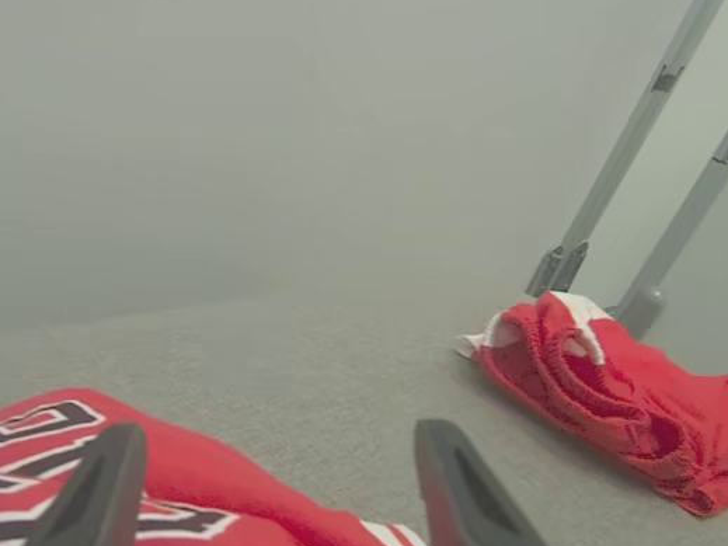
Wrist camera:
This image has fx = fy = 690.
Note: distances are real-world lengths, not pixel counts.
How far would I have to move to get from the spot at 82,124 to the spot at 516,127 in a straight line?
0.529 m
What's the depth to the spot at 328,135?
0.719 m
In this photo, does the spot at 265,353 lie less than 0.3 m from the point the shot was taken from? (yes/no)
no
